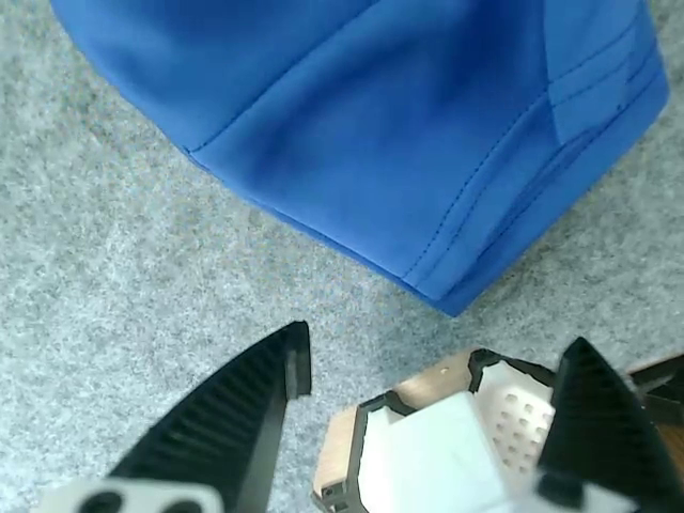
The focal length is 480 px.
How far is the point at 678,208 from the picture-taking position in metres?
0.182

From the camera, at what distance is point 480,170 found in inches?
6.12

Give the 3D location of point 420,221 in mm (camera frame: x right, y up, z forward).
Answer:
(27, 12, 162)

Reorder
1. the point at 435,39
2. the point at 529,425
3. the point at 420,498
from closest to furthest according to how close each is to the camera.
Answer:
the point at 435,39 < the point at 420,498 < the point at 529,425

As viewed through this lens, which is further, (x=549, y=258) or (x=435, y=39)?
(x=549, y=258)

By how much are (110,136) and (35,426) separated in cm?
13.9

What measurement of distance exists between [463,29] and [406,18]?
0.017 metres

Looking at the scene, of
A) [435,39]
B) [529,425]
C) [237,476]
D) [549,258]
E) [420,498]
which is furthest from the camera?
[529,425]

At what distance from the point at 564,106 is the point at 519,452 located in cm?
15.3

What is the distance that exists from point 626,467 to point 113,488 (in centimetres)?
8.4

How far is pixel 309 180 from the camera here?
15.1 centimetres

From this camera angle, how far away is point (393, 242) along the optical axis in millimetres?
164

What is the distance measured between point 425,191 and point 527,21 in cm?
5.5

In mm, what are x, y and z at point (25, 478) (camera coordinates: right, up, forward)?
(-147, -103, 224)

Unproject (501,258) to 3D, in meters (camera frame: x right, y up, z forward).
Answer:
(0.059, 0.000, 0.177)

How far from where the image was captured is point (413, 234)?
0.536ft

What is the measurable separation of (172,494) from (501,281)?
5.89 inches

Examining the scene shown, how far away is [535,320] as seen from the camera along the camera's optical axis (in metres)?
0.202

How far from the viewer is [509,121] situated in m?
0.150

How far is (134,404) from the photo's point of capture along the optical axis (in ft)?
0.678

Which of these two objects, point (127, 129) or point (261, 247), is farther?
point (261, 247)

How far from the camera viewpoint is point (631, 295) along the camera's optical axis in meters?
0.201
